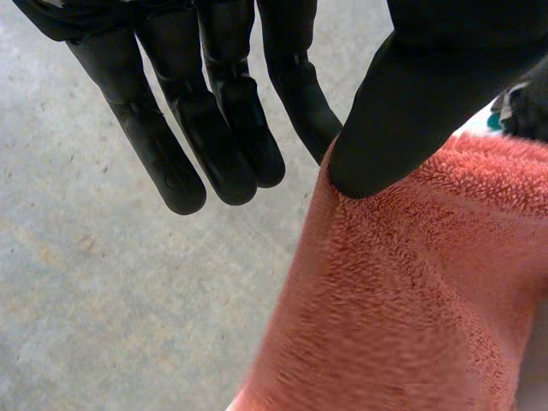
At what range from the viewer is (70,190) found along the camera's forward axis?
1.977 ft

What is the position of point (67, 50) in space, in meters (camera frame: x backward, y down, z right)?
(-0.627, -0.298, -0.391)

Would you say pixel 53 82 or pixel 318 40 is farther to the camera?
pixel 318 40

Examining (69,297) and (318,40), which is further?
(318,40)

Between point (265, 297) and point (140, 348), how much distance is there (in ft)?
0.834

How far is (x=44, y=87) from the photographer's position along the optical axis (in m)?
0.607

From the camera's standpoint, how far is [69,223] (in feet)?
1.958

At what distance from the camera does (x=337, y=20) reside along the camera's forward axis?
84.1 cm

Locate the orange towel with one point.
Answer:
(402, 300)

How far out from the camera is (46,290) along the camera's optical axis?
57.4 cm

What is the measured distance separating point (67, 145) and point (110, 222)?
160 mm

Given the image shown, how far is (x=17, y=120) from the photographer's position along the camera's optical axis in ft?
1.929

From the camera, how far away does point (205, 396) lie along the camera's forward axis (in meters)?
0.644

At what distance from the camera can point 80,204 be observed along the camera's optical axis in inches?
23.82

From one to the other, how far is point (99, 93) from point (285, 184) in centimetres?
41.1

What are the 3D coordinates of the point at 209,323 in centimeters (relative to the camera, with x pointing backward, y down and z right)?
(-66.1, 22.7, -12.9)

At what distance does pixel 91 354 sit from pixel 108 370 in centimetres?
4.1
